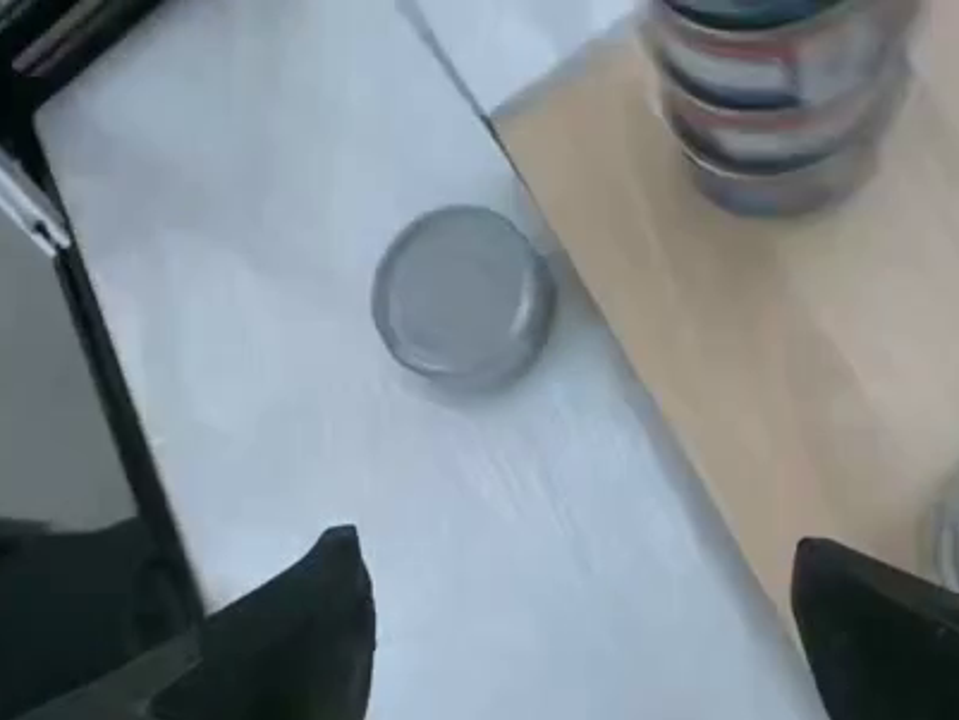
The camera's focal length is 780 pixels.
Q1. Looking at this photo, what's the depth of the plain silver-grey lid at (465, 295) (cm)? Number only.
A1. 36.3

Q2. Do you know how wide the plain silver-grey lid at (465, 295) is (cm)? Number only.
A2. 8.8

